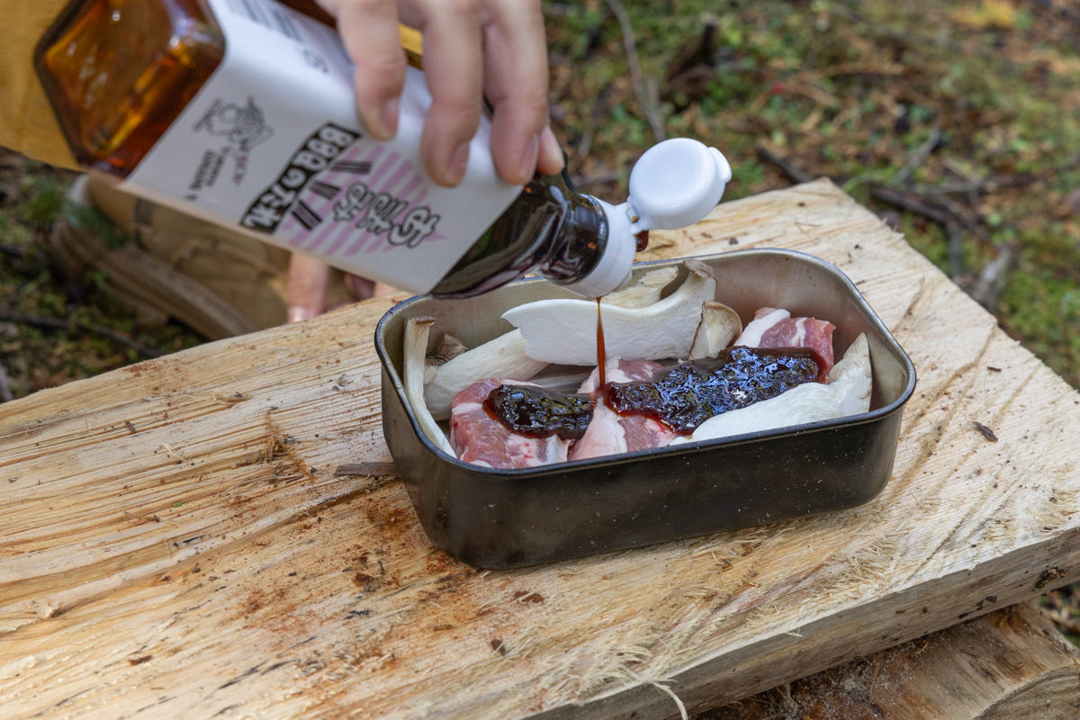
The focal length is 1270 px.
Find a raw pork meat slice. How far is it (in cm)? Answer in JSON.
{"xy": [495, 435], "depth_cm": 40.6}
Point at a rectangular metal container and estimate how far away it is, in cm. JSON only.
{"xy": [652, 474], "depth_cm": 38.3}
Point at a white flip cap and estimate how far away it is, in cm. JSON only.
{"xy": [657, 206], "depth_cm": 37.3}
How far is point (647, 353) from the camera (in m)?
0.456
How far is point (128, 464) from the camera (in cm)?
44.2
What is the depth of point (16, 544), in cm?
41.4
